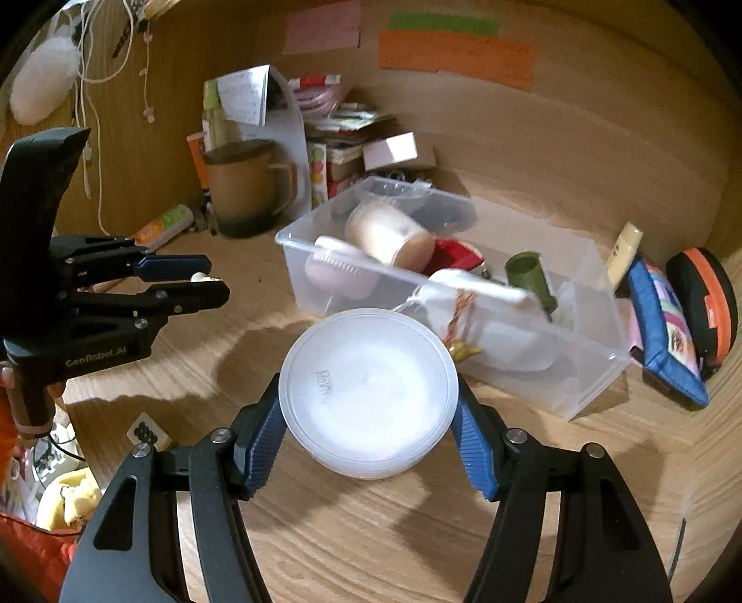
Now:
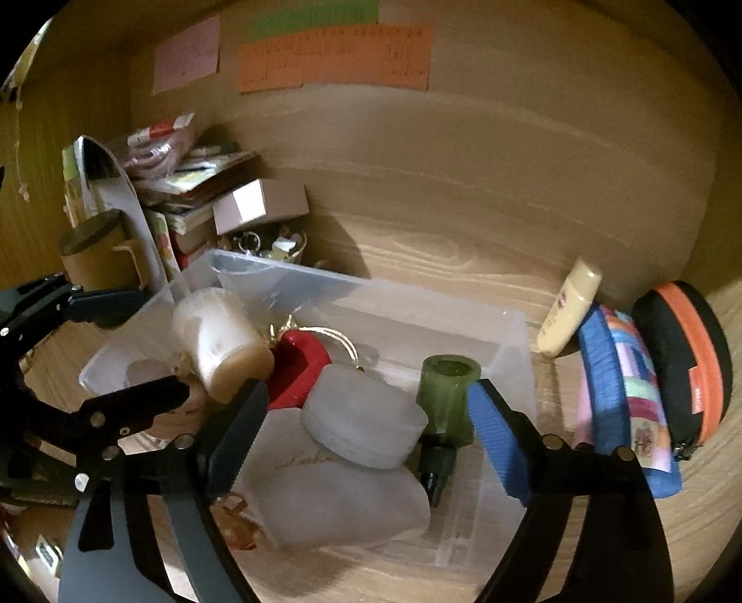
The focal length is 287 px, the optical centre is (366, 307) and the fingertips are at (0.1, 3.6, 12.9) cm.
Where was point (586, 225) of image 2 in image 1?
[633, 200]
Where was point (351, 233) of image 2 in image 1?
[466, 186]
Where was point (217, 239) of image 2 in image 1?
[364, 174]
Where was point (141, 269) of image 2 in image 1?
[292, 187]
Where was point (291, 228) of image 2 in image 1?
[424, 175]
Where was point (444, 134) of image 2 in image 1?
[539, 123]
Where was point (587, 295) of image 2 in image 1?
[633, 246]
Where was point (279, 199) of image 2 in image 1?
[421, 150]
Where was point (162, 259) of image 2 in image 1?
[311, 183]
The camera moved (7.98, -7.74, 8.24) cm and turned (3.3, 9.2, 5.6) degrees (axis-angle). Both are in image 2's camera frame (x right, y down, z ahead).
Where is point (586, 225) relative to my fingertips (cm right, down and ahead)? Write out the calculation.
In image 1: (633, 200)
Lens distortion: too large to triangulate
Depth ≈ 20.1 cm
Right of the camera ≈ 20.5 cm
Down from the camera ≈ -7.6 cm
From the fingertips = (right, down, depth) − fingertips = (20.5, -7.6, 20.1) − (0.1, 3.6, 12.9) = (20.4, -11.2, 7.2) cm
Between the fingers? no
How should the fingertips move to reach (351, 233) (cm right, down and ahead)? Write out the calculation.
In image 1: (466, 186)
Lens distortion: too large to triangulate
Depth ≈ 29.9 cm
Right of the camera ≈ -1.6 cm
Down from the camera ≈ -7.9 cm
From the fingertips = (right, down, depth) − fingertips = (-1.6, -7.9, 29.9) − (0.1, 3.6, 12.9) = (-1.7, -11.5, 17.0) cm
Between the fingers? no
